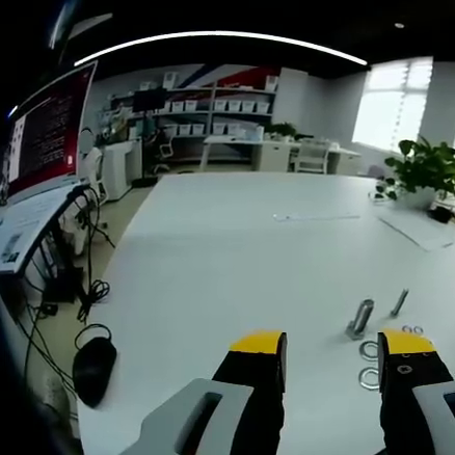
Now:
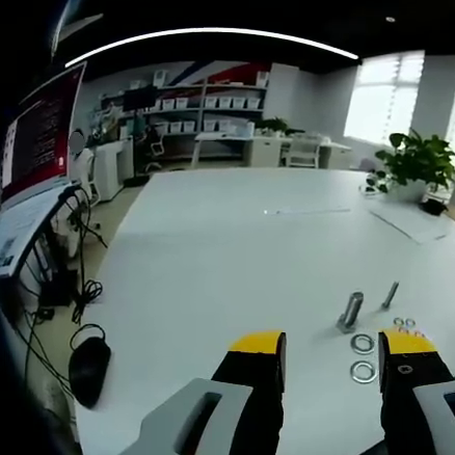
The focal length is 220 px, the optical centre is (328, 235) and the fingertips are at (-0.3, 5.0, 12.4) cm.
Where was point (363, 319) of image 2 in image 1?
[372, 326]
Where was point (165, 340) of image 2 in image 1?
[171, 342]
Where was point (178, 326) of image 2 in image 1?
[184, 329]
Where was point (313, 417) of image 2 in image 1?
[317, 420]
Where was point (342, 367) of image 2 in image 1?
[349, 373]
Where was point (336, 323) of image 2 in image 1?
[345, 330]
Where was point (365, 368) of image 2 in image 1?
[374, 374]
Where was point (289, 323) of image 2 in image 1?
[296, 327]
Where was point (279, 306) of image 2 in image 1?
[287, 311]
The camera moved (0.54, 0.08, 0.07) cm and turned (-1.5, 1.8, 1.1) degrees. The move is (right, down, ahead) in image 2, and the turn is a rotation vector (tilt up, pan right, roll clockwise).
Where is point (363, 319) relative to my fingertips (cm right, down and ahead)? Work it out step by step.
Match in image 1: (372, 326)
Lens distortion: small
Without the rotation = (372, 326) rotated by (1.5, -1.8, -1.1) degrees = (366, 318)
Shift in x = 366 - 363 = 3 px, too small to triangulate
Depth by eye ~ 33.5 cm
Right of the camera ~ 5.6 cm
Down from the camera ~ 13.6 cm
Offset = (right, down, depth) - fingertips = (5.6, 13.6, 33.5) - (-0.3, 5.0, 12.4) = (5.9, 8.6, 21.1) cm
If I closed now, would that point be between the fingertips? no
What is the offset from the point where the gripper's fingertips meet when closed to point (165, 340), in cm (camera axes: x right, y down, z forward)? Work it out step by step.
Match in image 1: (171, 342)
Lens distortion: too large to triangulate
Depth by eye ~ 21.4 cm
Right of the camera ~ -22.5 cm
Down from the camera ~ 14.4 cm
Offset = (right, down, depth) - fingertips = (-22.5, 14.4, 21.4) - (-0.3, 5.0, 12.4) = (-22.2, 9.4, 9.0) cm
If I closed now, would that point be between the fingertips? no
